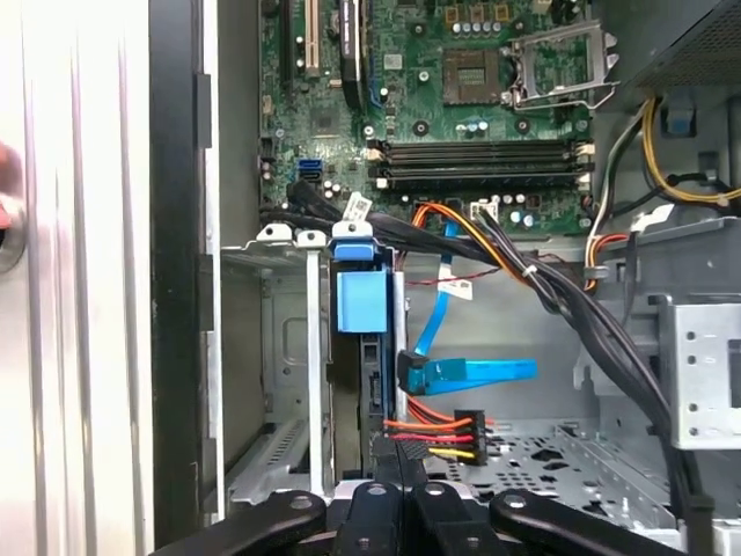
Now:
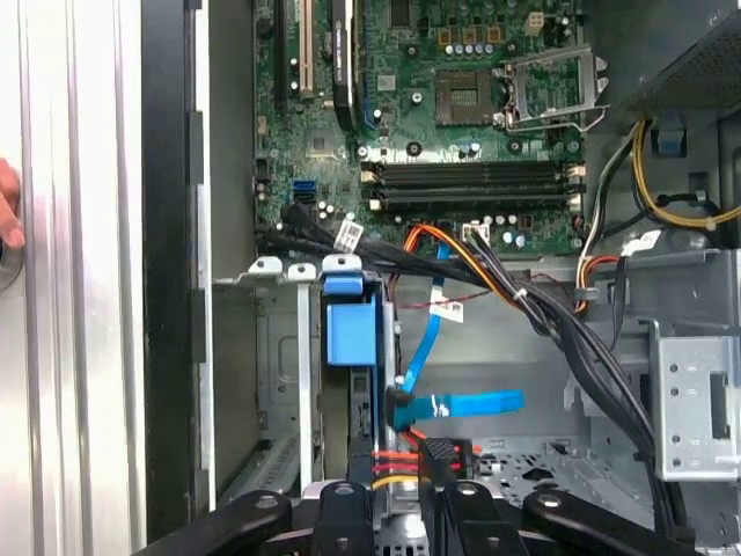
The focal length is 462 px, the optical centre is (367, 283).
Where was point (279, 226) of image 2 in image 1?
[285, 205]
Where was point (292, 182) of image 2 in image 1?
[297, 161]
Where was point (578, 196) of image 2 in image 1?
[587, 174]
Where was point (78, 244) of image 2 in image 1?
[81, 226]
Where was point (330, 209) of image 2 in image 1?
[336, 188]
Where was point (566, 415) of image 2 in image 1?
[576, 396]
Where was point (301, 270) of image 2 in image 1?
[311, 237]
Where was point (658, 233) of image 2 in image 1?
[671, 206]
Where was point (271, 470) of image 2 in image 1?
[277, 449]
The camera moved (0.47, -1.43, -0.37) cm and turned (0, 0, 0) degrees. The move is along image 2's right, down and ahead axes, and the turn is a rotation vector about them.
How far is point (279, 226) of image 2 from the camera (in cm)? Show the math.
Same point in image 1: (285, 205)
Lens distortion: small
Corrected for the turn = (285, 205) rotated by (0, 0, 0) degrees = (285, 205)
Shift in y = 205 − 226 = -21 px
Pixels from centre = 205 − 283 = -78 px
Depth = (focal length × move down − pixels from centre × move ahead) / shift = (462 × (-1.43) − (-78) × (-0.37)) / (-21) = (-660.66 − 28.86) / (-21) = -689.52 / (-21) = 32.8 cm
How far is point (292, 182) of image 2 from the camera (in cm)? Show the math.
Same point in image 1: (297, 161)
Lens distortion: small
Corrected for the turn = (297, 161) rotated by (0, 0, 0) degrees = (297, 161)
Shift in y = 161 − 182 = -21 px
Pixels from centre = 161 − 283 = -122 px
Depth = (focal length × move down − pixels from centre × move ahead) / shift = (462 × (-1.43) − (-122) × (-0.37)) / (-21) = (-660.66 − 45.14) / (-21) = -705.8 / (-21) = 33.6 cm
